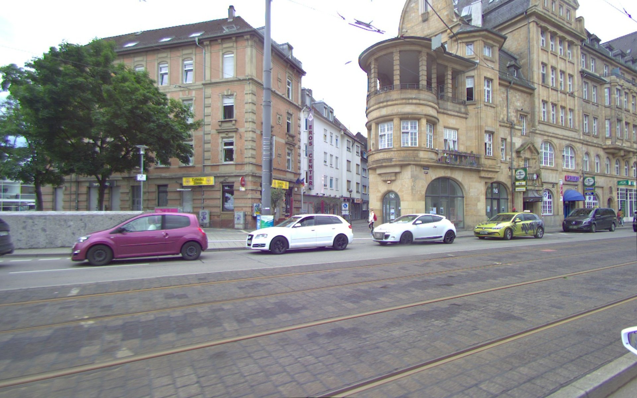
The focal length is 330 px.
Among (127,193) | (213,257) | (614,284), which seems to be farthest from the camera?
(127,193)

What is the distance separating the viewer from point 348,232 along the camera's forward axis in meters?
13.2

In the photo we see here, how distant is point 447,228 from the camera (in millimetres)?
15431

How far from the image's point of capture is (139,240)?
939 cm

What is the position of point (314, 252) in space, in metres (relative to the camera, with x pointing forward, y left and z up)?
(10.86, 0.21, -1.65)

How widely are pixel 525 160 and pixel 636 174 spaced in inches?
1047

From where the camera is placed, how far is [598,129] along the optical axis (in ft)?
122

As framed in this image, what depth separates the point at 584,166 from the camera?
35821mm

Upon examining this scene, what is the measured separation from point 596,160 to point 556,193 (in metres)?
10.3

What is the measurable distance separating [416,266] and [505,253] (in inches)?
158

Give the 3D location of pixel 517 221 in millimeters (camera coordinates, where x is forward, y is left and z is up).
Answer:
(17776, -10705, -1047)

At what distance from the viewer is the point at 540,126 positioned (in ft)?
101

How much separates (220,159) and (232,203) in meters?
3.83

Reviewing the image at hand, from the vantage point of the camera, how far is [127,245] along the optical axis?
30.4 ft

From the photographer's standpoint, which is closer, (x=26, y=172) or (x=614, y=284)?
(x=614, y=284)

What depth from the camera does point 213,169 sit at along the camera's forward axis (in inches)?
1089

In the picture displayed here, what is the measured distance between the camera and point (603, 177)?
3736 cm

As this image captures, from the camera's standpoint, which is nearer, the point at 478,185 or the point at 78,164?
the point at 78,164

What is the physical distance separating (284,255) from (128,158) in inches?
678

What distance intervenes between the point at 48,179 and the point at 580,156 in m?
51.1

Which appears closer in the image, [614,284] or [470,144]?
[614,284]

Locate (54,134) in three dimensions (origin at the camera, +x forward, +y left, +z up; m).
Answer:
(22.57, 18.38, 4.47)

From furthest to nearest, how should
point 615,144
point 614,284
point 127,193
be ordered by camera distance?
point 615,144 → point 127,193 → point 614,284
